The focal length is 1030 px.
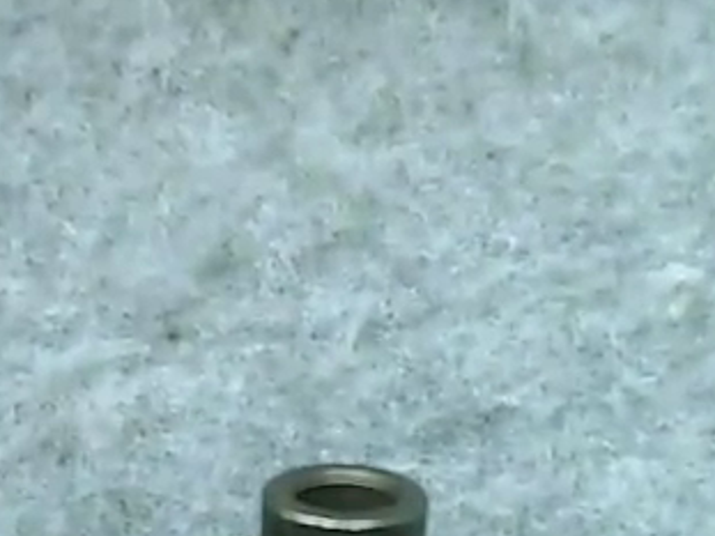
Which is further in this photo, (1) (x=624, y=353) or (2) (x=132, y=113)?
(2) (x=132, y=113)

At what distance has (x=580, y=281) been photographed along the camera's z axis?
0.542 ft

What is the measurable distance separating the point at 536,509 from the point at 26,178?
10.6 centimetres

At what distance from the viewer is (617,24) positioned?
6.86 inches

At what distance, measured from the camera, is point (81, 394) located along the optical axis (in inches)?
6.98

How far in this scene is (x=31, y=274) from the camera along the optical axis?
18.5cm

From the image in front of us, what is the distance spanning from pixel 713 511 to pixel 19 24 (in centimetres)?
14.7

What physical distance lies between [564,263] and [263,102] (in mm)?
59

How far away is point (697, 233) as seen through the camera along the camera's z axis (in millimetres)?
163

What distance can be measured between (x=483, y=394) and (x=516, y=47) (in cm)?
5.8

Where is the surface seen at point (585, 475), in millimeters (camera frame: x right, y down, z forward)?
(35, 32, 158)

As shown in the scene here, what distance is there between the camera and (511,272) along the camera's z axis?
168mm

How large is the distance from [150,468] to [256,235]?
4.3 cm

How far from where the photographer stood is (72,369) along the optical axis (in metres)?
0.179

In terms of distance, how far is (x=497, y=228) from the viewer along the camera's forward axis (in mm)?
170

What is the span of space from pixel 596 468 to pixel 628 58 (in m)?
0.067

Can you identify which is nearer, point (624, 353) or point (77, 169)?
point (624, 353)

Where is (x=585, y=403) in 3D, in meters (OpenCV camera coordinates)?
(0.036, 0.021, 0.160)

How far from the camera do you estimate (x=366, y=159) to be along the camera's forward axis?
0.177 meters

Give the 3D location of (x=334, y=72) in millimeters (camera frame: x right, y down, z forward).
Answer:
(-4, -33, 182)
